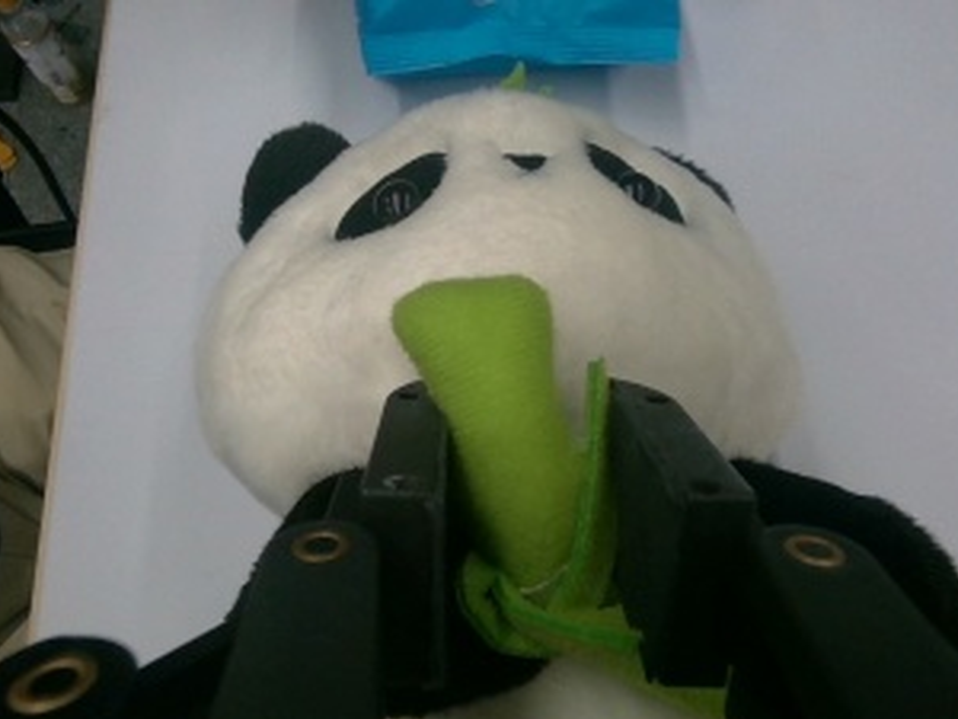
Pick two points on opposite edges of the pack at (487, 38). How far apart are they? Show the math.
Real span: about 11.0 cm
Endpoints: (362, 38), (681, 38)
Span in pixels = 681 - 362 = 319 px
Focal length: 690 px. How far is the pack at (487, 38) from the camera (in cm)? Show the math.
Depth = focal length * real span / span in pixels = 690 * 11.0 / 319 = 23.8 cm
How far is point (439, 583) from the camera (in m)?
0.076
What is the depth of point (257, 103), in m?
0.272
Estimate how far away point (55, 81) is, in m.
1.087
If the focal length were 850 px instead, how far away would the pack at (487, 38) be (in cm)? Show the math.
Depth = focal length * real span / span in pixels = 850 * 11.0 / 319 = 29.3 cm
